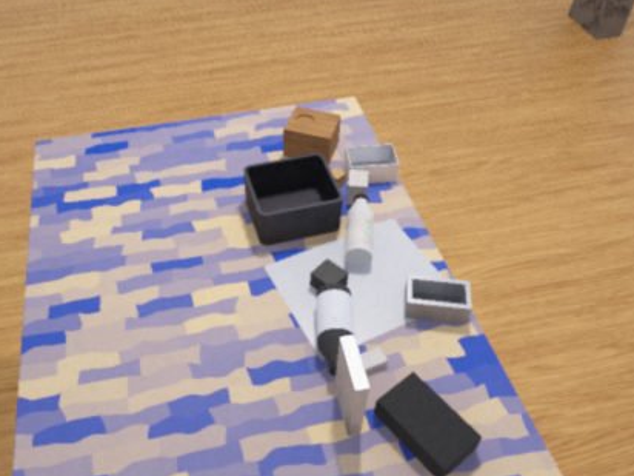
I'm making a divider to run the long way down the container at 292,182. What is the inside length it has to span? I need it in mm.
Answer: 163 mm.
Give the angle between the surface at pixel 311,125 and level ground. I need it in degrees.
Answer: 6°.
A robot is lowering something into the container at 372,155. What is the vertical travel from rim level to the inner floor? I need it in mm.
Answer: 48 mm.
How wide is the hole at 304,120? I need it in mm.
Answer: 47 mm.
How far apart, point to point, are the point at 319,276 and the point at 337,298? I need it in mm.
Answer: 82 mm.
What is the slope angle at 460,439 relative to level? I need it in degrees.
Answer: 1°.
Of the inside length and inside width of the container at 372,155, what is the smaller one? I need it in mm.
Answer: 69 mm.
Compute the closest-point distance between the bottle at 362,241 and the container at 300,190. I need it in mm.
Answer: 13 mm.
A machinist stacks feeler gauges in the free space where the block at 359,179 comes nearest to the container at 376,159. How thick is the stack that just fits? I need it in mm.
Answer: 13 mm.
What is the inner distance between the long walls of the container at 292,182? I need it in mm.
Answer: 143 mm.
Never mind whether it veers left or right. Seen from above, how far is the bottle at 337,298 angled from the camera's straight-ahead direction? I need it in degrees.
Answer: 4°.
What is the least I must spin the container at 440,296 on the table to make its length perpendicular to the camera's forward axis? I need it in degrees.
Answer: 6°.
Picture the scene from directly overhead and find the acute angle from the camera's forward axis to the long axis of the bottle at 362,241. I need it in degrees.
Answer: 2°.
